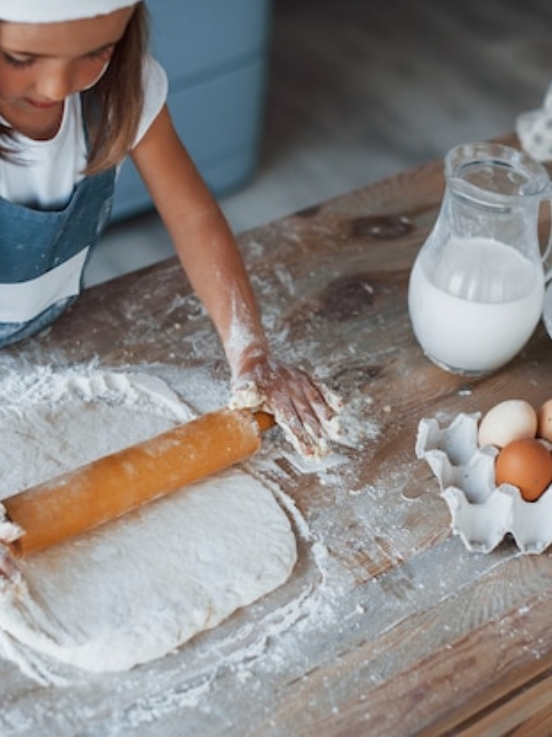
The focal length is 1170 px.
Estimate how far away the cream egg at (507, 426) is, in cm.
112.4
